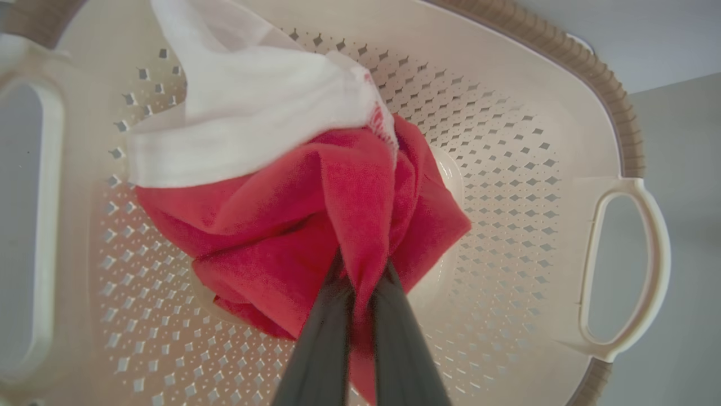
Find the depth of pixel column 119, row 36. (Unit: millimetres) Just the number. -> 109
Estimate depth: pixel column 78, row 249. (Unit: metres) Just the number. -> 0.135
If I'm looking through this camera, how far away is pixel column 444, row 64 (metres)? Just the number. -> 0.144
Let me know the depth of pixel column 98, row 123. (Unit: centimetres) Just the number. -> 13.1
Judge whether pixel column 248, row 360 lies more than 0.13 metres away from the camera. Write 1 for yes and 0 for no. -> 1
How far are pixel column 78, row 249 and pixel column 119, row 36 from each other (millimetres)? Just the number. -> 108
